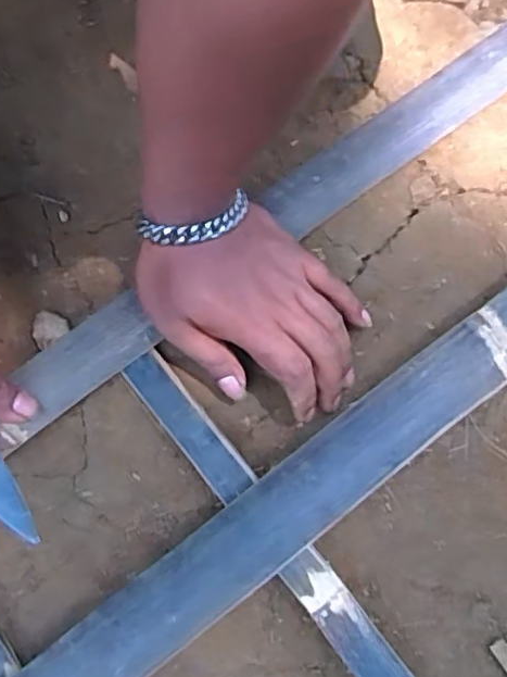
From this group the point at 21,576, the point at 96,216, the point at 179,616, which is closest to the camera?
the point at 179,616

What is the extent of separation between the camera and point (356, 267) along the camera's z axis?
1.526 ft

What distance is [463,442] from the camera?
0.443 m

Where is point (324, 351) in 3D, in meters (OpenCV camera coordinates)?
(0.043, 0.008, 0.407)

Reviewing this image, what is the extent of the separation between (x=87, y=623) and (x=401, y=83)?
1.392ft

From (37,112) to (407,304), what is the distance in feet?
0.985

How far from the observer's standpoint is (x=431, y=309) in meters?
0.463

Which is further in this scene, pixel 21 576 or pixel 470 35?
pixel 470 35

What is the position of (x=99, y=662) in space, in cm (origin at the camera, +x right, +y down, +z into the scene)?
(-8.3, 17.4, 34.7)

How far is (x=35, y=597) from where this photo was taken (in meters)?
0.397

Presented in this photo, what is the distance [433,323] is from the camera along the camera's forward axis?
460 millimetres

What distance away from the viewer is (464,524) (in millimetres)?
430

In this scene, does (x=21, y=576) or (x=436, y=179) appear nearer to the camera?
(x=21, y=576)

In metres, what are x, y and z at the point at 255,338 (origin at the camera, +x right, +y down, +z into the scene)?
(0.001, 0.000, 0.388)

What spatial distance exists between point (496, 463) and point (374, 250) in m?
0.167

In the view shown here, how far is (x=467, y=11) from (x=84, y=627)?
0.510m

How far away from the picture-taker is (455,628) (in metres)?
0.410

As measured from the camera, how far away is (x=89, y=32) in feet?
1.693

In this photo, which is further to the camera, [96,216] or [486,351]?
[96,216]

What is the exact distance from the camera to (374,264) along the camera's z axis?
1.525 feet

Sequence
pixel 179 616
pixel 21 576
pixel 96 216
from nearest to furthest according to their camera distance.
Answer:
pixel 179 616, pixel 21 576, pixel 96 216

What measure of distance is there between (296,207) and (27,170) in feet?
0.636

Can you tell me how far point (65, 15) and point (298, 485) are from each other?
39.7 cm
